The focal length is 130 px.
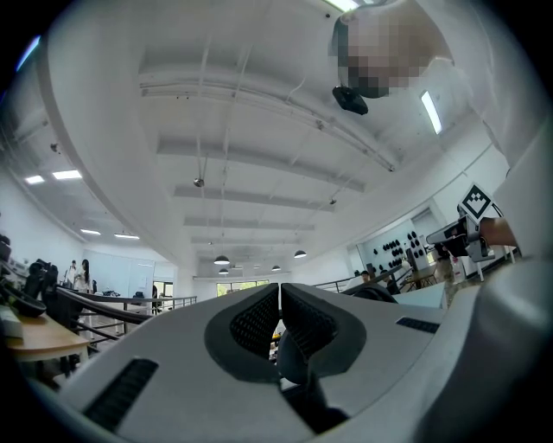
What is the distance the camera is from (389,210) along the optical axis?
3316 mm

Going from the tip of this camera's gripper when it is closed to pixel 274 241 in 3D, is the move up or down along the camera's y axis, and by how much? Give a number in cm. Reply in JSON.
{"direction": "down", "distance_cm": 96.4}

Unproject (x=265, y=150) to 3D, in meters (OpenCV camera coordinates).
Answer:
(-0.251, -1.433, 2.484)

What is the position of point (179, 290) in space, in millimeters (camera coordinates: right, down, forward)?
(-4096, 2880, 4303)

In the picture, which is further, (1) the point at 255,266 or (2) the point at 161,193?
(1) the point at 255,266

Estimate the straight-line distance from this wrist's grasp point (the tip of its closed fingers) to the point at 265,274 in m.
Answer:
7.708

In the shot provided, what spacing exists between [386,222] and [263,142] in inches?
161.50

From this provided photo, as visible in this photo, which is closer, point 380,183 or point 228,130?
point 228,130

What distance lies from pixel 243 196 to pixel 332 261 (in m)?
4.391

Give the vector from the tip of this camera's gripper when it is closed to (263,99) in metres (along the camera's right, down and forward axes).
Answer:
(-0.198, -1.711, 1.281)

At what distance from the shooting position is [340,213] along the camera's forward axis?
16.229ft

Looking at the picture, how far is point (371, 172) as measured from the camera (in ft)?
10.602

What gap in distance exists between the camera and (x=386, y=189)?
11.027 ft

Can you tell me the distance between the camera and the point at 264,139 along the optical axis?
7.369ft

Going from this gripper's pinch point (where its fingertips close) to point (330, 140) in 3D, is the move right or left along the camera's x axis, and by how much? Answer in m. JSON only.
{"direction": "right", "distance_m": 1.084}

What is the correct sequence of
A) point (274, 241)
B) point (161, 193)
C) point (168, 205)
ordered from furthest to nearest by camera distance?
point (274, 241) > point (168, 205) > point (161, 193)

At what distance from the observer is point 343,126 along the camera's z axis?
6.173ft

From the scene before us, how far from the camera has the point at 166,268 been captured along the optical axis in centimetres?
438.6

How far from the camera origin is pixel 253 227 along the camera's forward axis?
5.025 meters

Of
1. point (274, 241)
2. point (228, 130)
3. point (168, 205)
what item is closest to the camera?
point (228, 130)

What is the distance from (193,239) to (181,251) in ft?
3.135

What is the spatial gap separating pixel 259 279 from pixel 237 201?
5.069 meters

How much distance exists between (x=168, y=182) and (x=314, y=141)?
3.529 meters

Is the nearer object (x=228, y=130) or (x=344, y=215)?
(x=228, y=130)

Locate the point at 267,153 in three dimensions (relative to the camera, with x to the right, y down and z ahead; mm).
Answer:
(-220, -1408, 2549)

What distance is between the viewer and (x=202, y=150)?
2127 millimetres

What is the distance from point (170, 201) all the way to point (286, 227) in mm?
4283
